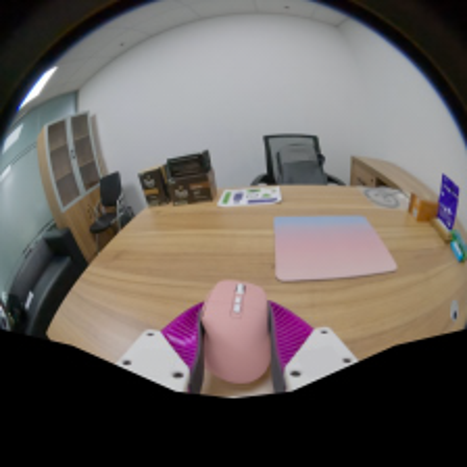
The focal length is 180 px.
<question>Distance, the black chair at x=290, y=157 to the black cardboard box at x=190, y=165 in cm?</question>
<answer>81 centimetres</answer>
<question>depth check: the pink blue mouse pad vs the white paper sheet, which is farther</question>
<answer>The white paper sheet</answer>
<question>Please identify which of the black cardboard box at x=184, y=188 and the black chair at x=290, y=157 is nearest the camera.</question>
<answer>The black cardboard box</answer>
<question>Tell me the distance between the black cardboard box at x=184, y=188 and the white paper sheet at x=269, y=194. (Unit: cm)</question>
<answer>29 centimetres</answer>
